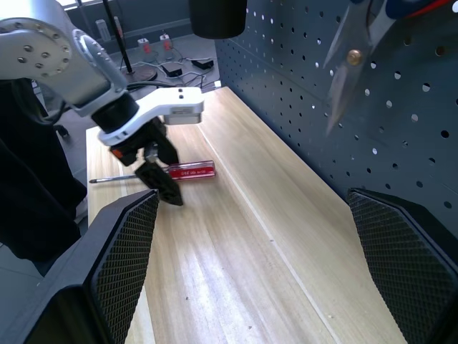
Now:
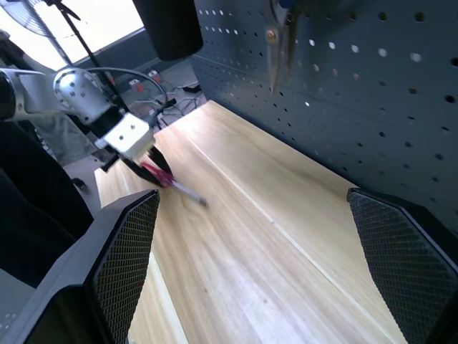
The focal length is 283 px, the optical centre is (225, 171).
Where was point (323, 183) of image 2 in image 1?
[332, 211]
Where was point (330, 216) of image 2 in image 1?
[334, 249]
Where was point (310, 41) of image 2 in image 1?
[372, 63]
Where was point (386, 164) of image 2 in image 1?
hidden
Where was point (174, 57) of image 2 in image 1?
[210, 36]
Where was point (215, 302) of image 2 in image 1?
[195, 314]
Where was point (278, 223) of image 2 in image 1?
[277, 243]
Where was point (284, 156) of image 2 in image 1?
[295, 170]
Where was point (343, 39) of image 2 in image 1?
[415, 73]
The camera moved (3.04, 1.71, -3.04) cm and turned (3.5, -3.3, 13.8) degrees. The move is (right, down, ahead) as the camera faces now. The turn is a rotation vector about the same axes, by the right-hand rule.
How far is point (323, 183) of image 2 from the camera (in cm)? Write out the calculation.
Match in image 1: (332, 211)
Lens distortion: small
With the camera's turn undone = (332, 211) rotated by (-3.5, 3.3, -13.8) degrees = (361, 200)
Parallax in x = 361 - 323 = 38 px
Pixels from centre = 361 - 225 = 136 px
Depth = (focal length * move right - pixels from centre * move ahead) / parallax = (283 * 3.04 - 136 * (-3.04)) / 38 = (860.32 - (-413.44)) / 38 = 1273.76 / 38 = 33.5 cm
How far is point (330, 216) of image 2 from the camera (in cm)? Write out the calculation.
Match in image 1: (334, 249)
Lens distortion: small
With the camera's turn undone = (334, 249) rotated by (-3.5, 3.3, -13.8) degrees = (373, 238)
Parallax in x = 373 - 330 = 43 px
Pixels from centre = 373 - 225 = 148 px
Depth = (focal length * move right - pixels from centre * move ahead) / parallax = (283 * 3.04 - 148 * (-3.04)) / 43 = (860.32 - (-449.92)) / 43 = 1310.24 / 43 = 30.5 cm
